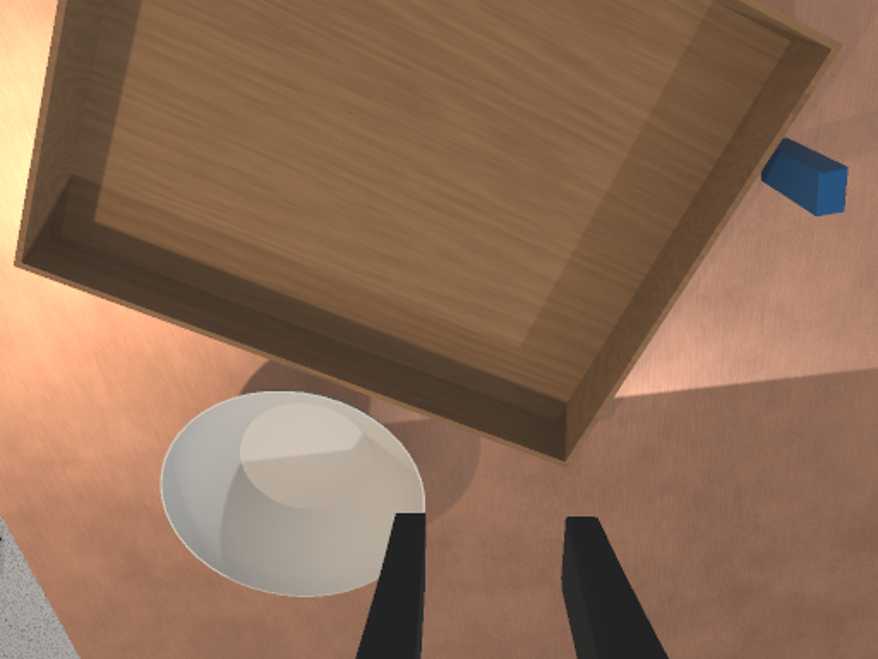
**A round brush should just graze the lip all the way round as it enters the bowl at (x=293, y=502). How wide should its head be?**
14.9 cm

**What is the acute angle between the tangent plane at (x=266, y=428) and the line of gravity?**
90 deg

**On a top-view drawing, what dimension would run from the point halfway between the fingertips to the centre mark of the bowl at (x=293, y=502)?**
19.3 cm

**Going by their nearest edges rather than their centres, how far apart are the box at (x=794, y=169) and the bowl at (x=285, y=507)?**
23.1 cm

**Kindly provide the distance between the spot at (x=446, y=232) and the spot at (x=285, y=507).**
21.3 cm

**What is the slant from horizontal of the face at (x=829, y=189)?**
2 deg

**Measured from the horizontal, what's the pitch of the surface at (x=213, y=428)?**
50 deg

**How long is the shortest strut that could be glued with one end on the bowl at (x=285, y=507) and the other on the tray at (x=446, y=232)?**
0.8 cm

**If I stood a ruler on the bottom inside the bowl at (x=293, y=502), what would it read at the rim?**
4.1 cm

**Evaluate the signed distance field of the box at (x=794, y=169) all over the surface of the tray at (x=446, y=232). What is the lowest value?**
1.4 cm

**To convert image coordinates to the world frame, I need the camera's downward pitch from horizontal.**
63 deg

